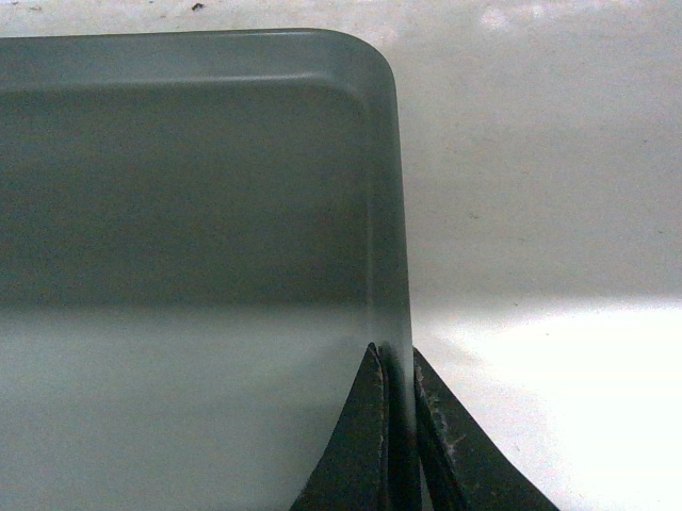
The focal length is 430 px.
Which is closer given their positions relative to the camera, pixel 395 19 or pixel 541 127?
pixel 541 127

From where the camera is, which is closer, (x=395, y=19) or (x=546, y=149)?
(x=546, y=149)

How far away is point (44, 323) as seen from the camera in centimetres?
11.8

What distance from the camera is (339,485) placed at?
0.202 ft

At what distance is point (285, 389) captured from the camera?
10.4 centimetres

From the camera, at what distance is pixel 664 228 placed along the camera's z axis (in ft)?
0.483

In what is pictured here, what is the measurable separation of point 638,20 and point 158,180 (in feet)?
0.813

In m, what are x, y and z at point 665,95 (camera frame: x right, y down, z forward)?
(0.140, -0.075, 0.186)

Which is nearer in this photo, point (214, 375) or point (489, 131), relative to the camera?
point (214, 375)

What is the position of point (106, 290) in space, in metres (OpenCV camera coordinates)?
(-0.070, 0.007, 0.123)

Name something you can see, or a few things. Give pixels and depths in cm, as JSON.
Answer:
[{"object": "tray", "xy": [192, 213], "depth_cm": 13.9}]

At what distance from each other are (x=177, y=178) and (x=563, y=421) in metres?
0.144

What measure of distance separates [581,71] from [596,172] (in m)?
0.068

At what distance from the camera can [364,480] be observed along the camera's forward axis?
0.062m

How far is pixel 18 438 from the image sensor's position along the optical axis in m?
0.101

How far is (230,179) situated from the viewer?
0.147 metres

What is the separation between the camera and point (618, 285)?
0.447 ft

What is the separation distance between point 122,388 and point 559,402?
11.7cm
